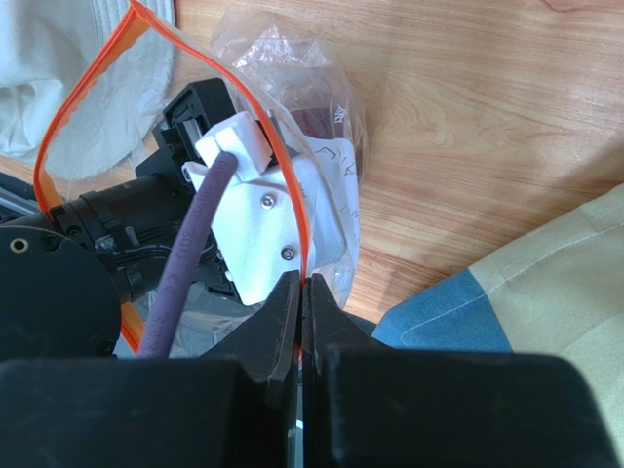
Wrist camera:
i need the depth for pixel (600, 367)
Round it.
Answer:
19 cm
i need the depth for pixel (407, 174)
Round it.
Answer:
30 cm
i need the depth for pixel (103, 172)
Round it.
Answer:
42 cm
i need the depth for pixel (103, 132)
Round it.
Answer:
37 cm
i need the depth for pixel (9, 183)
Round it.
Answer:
52 cm
